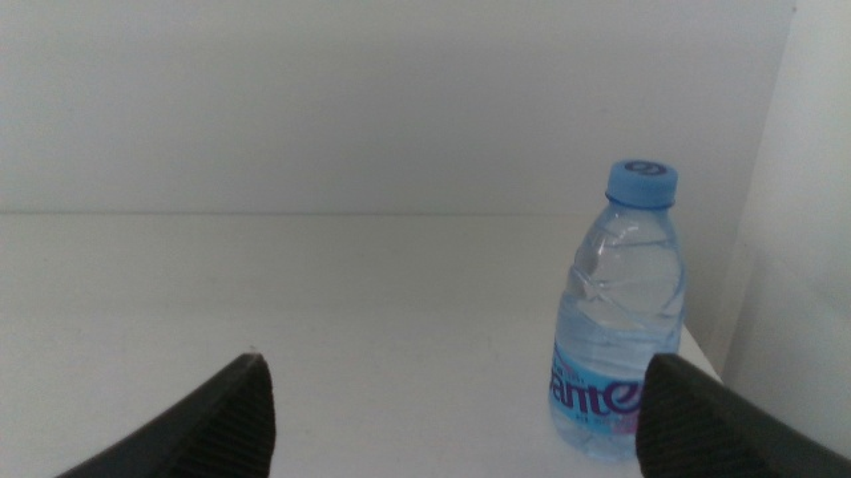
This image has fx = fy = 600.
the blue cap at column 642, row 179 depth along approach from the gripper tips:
16.7 cm.
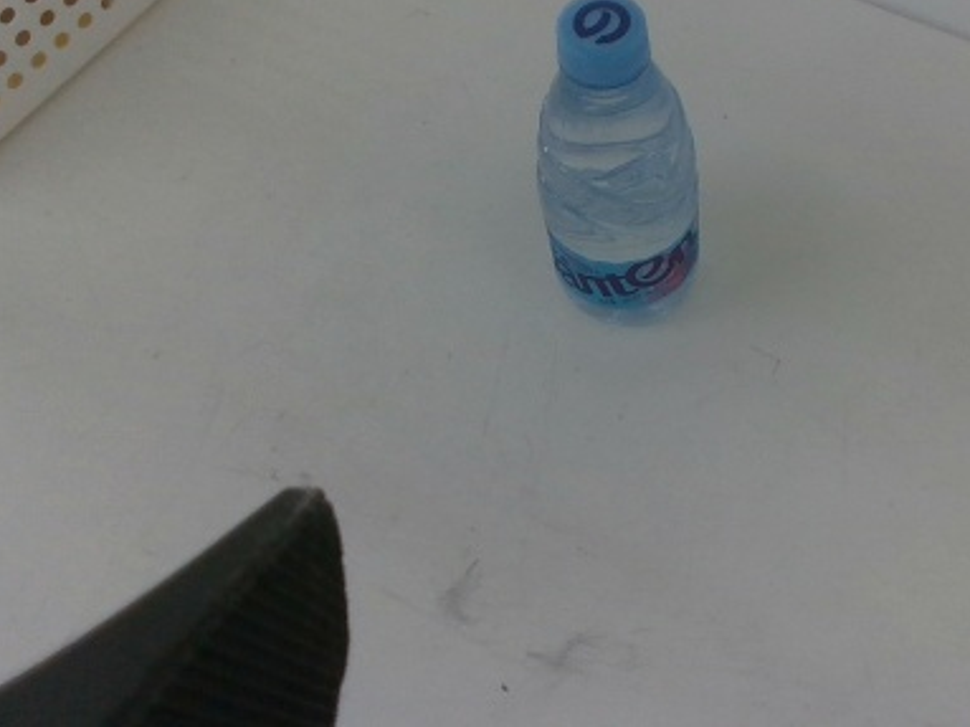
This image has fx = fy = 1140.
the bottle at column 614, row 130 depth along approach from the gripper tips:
29.1 cm.
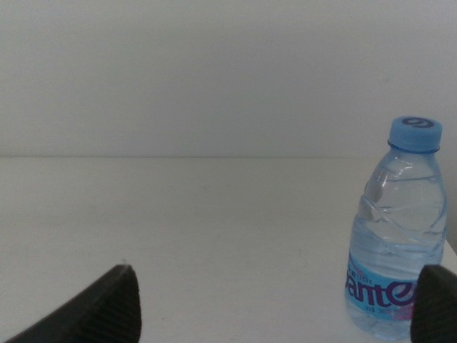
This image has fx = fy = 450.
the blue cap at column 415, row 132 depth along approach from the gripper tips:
16.7 cm.
